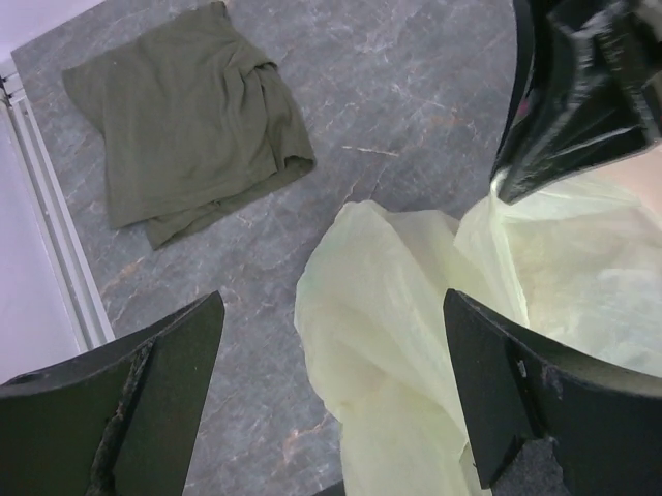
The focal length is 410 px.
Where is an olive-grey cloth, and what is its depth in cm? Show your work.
Position in the image: (193, 111)
Edges: (105, 163), (280, 78)
Size in the image = √((280 − 105)² + (163 − 78)²) = 195 px
Physical size ≈ 23.8 cm
Distance = focal length × physical size / size in the image = 410 × 23.8 / 195 = 50.0 cm
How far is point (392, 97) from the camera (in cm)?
49.5
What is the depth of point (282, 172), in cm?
48.9
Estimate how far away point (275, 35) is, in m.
0.529
